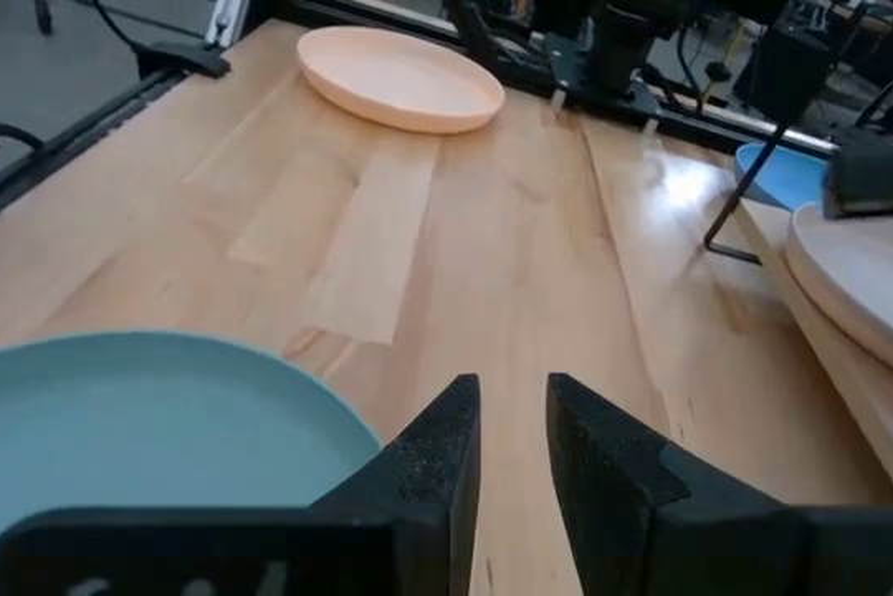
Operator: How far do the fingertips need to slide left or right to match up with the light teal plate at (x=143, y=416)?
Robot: Left by 130 mm.
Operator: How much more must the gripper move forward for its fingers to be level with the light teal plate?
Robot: Around 73 mm.
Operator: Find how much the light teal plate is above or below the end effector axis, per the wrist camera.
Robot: Down by 53 mm.
